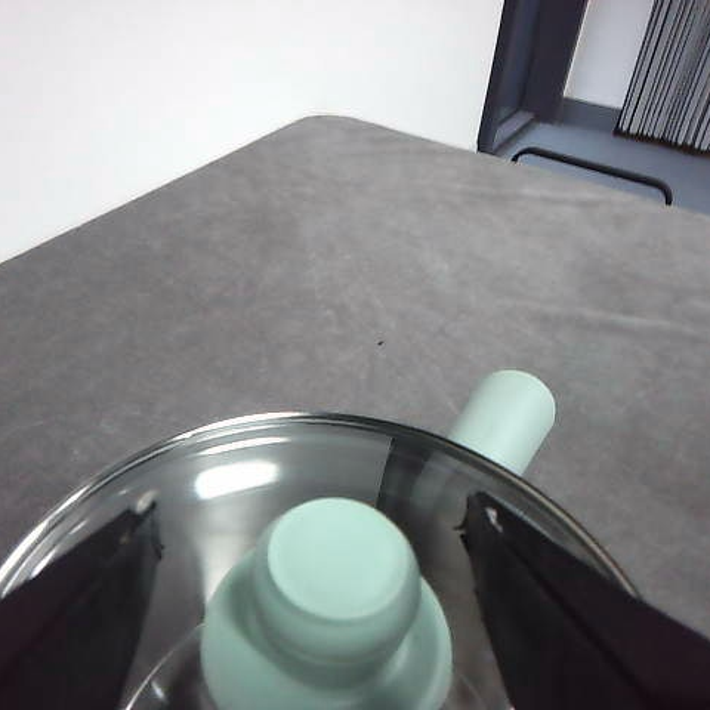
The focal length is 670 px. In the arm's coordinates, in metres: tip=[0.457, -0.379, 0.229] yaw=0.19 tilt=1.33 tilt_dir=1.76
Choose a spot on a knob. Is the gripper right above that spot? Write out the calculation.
Knob: pixel (332, 568)
Where the gripper would land: (320, 532)
Gap right in the image: about 0.002 m
Gap up in the image: about -0.007 m
Image right, in the arm's axes = (cos(yaw), sin(yaw)) = (cos(0.19), sin(0.19)) = (0.982, 0.189)
Image up, in the arm's axes = (-sin(yaw), cos(yaw)) = (-0.189, 0.982)
Move = gap right * image right + gap up * image up = 0.002 * (0.982, 0.189) + (-0.007) * (-0.189, 0.982) = (0.003, -0.006) m
New position = tip + move = (0.457, -0.379) + (0.003, -0.006) = (0.460, -0.385) m
Length of the move = sqrt(0.003^2 + (-0.006)^2) = 0.007 m
Lined up (within 0.02 m)? 0.007 < 0.02, so yes
